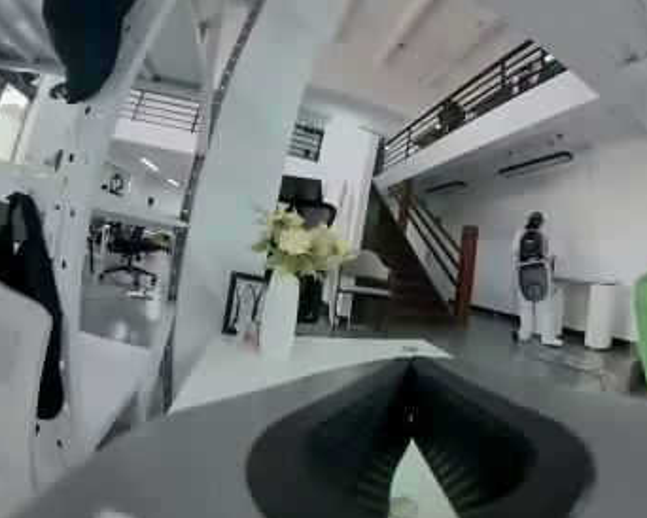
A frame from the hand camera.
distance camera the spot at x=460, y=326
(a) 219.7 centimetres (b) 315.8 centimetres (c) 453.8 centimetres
(b) 315.8 centimetres
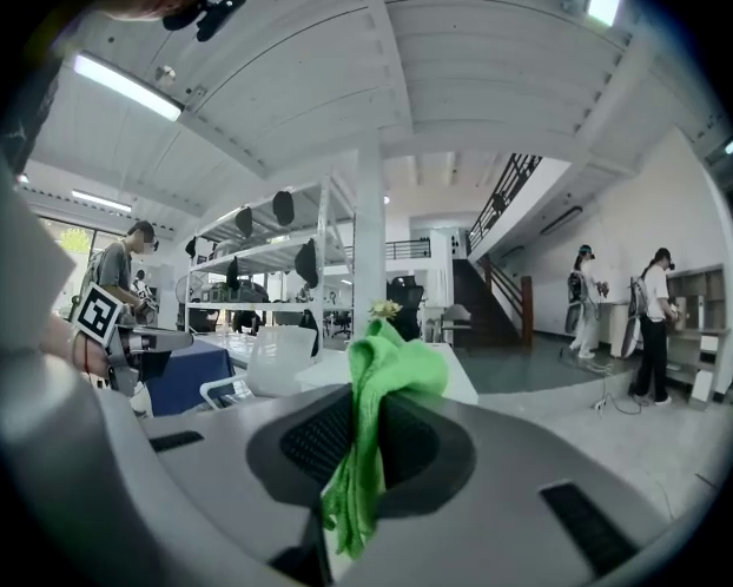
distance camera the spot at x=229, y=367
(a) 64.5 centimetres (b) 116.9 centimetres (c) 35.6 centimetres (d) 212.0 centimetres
(b) 116.9 centimetres
